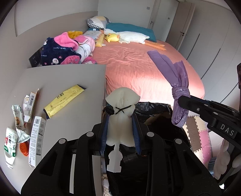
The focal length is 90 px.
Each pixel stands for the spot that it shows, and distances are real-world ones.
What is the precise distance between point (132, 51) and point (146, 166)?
1.21 meters

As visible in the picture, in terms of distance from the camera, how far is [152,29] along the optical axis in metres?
3.05

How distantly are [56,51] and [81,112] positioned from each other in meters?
0.44

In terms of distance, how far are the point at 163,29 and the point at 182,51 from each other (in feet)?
6.10

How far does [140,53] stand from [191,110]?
1.18m

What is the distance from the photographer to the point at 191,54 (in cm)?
169.7

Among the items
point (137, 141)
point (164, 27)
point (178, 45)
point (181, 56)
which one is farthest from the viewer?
point (164, 27)

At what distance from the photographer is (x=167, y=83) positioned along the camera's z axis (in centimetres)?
89.2

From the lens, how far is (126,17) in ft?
6.52

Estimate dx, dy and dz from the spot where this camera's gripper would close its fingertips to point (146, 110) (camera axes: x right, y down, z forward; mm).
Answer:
(118, 29, 279)

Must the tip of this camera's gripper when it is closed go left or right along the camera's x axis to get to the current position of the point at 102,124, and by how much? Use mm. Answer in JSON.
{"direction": "left", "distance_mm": 19}

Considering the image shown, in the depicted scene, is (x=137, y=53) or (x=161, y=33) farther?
(x=161, y=33)

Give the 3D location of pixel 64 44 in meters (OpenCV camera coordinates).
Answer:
(-0.344, -0.318, 0.423)

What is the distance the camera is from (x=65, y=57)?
44.0 centimetres

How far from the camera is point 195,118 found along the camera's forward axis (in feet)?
3.88

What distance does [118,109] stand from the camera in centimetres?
11.1

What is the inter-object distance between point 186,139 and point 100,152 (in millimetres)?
397

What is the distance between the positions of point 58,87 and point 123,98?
0.891 ft

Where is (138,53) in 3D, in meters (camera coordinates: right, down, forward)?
(0.232, -0.564, 1.118)

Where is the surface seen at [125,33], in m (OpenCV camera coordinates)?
(0.069, -1.018, 1.262)

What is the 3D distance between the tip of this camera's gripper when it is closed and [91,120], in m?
0.13

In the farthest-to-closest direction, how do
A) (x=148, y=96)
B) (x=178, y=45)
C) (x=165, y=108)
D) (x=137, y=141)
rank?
(x=178, y=45), (x=148, y=96), (x=165, y=108), (x=137, y=141)

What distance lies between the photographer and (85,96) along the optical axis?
27.0 cm

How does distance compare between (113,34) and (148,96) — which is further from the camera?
(113,34)

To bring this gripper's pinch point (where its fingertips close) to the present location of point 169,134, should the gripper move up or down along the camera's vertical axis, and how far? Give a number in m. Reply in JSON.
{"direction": "down", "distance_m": 0.156}

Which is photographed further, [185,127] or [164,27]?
[164,27]

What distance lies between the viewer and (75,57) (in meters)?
0.44
